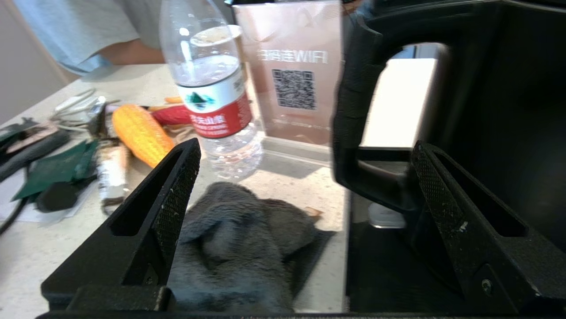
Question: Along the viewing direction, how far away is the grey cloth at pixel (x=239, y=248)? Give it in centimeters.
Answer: 20.5 centimeters

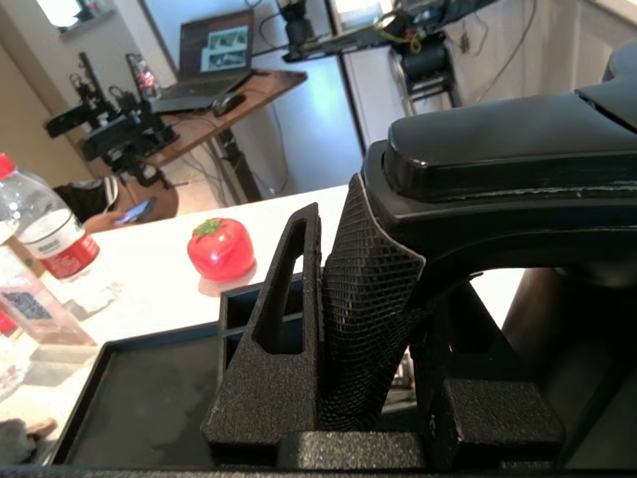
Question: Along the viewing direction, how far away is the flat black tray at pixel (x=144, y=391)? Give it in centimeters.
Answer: 42.0 centimeters

